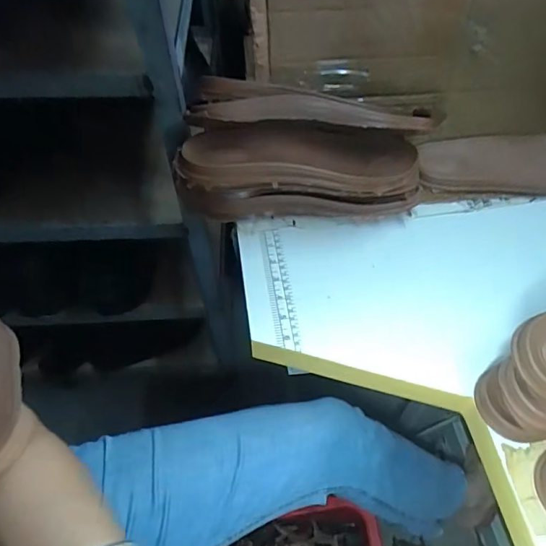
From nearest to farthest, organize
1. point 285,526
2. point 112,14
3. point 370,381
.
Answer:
point 370,381, point 112,14, point 285,526

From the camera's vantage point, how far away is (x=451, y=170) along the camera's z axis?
61.5 centimetres

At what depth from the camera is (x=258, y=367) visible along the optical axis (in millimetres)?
1129

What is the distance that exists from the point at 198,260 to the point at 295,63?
1.272 feet

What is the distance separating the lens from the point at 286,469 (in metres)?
0.526

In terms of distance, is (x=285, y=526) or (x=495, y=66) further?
(x=285, y=526)

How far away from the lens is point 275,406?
1.885 feet

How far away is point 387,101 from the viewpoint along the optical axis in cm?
62.4

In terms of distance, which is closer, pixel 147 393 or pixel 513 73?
pixel 513 73

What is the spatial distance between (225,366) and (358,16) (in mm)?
822

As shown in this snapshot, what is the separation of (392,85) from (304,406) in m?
0.428

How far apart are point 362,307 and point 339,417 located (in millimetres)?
141

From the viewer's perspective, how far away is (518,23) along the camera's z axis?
0.553 m

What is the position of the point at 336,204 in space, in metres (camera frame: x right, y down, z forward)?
(0.077, -0.081, 0.555)

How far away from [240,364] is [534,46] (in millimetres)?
854

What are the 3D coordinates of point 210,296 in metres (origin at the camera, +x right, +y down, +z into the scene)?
(-0.127, 0.050, 0.964)

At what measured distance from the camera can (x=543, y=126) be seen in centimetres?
65.4

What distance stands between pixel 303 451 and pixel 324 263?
227 mm

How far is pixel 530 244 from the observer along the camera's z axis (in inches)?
21.87

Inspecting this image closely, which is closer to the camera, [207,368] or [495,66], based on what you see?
[495,66]

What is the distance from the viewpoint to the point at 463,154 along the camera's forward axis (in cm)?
63.1

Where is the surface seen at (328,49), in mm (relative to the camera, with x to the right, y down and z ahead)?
(67, -267, 572)

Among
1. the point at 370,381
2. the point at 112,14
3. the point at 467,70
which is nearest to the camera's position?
the point at 370,381
